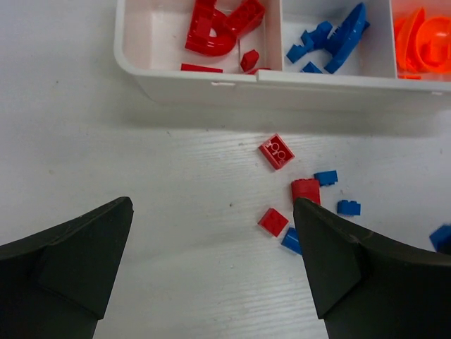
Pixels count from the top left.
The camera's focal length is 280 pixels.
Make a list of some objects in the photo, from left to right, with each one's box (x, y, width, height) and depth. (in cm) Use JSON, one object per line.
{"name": "white plastic bin", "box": [114, 0, 337, 112], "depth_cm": 21.8}
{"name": "red plastic toy part", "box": [180, 64, 43, 9], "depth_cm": 20.3}
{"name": "red plastic toy part", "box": [185, 0, 52, 56], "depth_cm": 20.3}
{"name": "red toy brick", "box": [224, 0, 41, 37], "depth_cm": 21.1}
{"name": "red toy brick", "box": [240, 49, 19, 23], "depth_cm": 20.8}
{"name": "red toy brick", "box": [259, 208, 29, 29], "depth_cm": 20.8}
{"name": "red toy brick", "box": [259, 134, 36, 36], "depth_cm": 21.2}
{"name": "blue plastic toy part", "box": [287, 34, 27, 30], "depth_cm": 21.9}
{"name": "red toy brick", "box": [291, 179, 30, 26], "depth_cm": 20.9}
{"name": "blue plastic toy part", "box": [301, 21, 32, 29], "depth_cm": 21.6}
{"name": "blue plastic toy part", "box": [302, 61, 21, 12], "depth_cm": 22.2}
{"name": "blue plastic toy part", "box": [314, 170, 24, 16], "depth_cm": 22.0}
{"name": "blue plastic toy part", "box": [324, 3, 42, 70], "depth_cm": 21.0}
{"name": "blue plastic toy part", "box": [337, 200, 24, 16], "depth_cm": 22.0}
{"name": "orange plastic toy part", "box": [395, 7, 31, 66], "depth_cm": 22.7}
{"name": "orange plastic toy part", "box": [416, 17, 35, 57], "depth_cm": 22.8}

